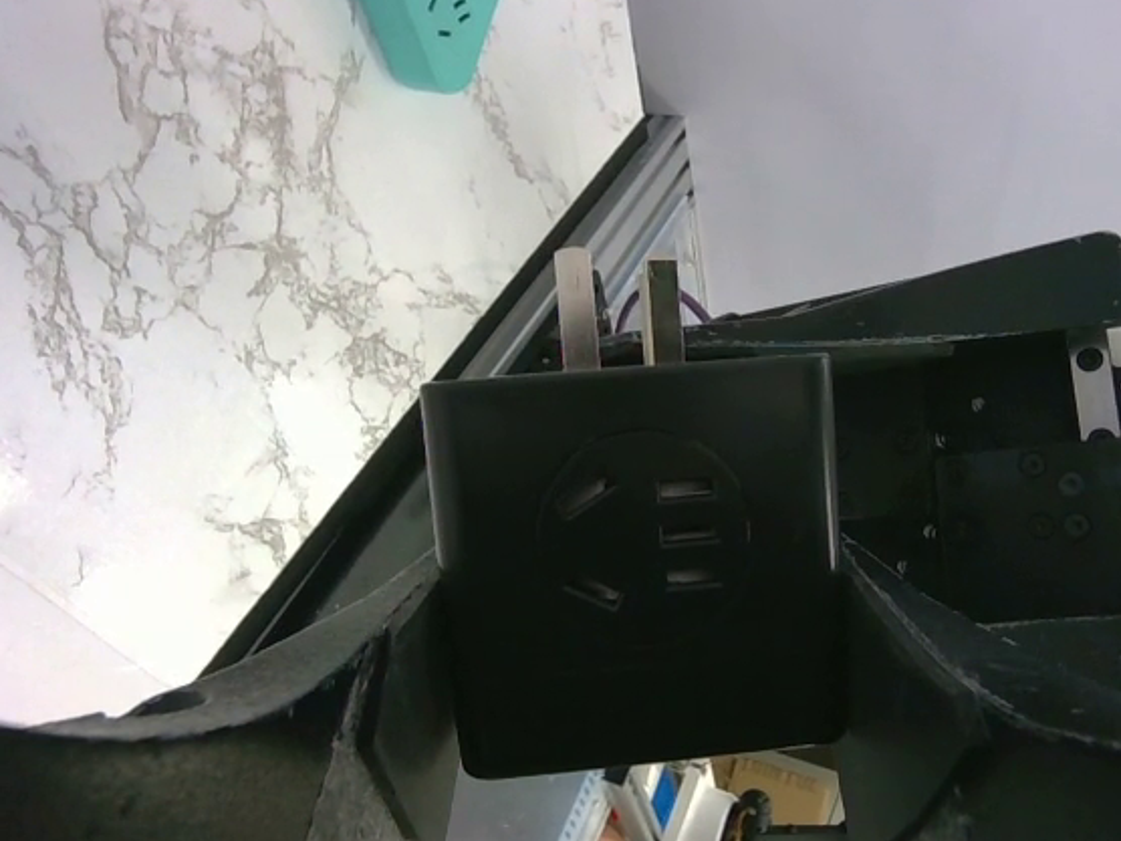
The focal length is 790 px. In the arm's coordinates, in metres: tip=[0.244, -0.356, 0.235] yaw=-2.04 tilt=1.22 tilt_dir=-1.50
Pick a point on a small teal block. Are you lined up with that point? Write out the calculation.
Small teal block: pixel (428, 3)
Going straight down, the gripper lands: left of the picture
Gap right in the picture ≈ 0.194 m
Gap up in the picture ≈ 0.124 m
Picture right, in the arm's axes = (cos(yaw), sin(yaw)) = (cos(-2.04), sin(-2.04)) = (-0.452, -0.892)
Picture up, in the arm's axes = (-sin(yaw), cos(yaw)) = (0.892, -0.452)
Move = gap right * picture right + gap up * picture up = 0.194 * (-0.452, -0.892) + 0.124 * (0.892, -0.452) = (0.023, -0.229) m
Goal = tip + move = (0.244, -0.356) + (0.023, -0.229) = (0.267, -0.585) m
Distance to move = sqrt(0.023^2 + (-0.229)^2) = 0.230 m
Lined up (within 0.02 m)? 0.230 >= 0.02, so no
